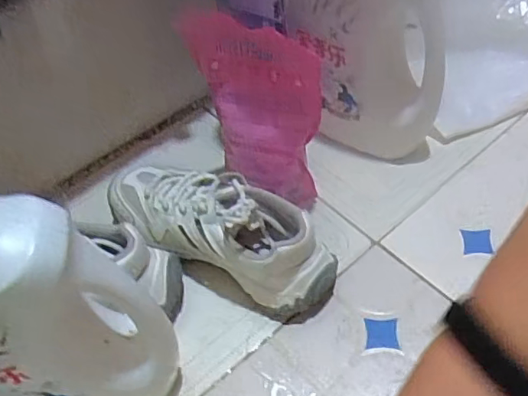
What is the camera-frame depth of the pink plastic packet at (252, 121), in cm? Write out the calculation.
Edges: (235, 20), (300, 208)
Physical span across the line of sight ~ 18.8 cm
Span in pixels = sqrt((300 - 235)**2 + (208 - 20)**2) = 199 px
Focal length ~ 560 px
Distance from the camera = focal length * physical span / span in pixels = 560 * 18.8 / 199 = 52.9 cm
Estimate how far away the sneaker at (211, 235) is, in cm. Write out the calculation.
Edges: (119, 173), (329, 295)
Physical span across the line of sight ~ 23.4 cm
Span in pixels = sqrt((329 - 119)**2 + (295 - 173)**2) = 243 px
Distance from the camera = focal length * physical span / span in pixels = 560 * 23.4 / 243 = 53.9 cm
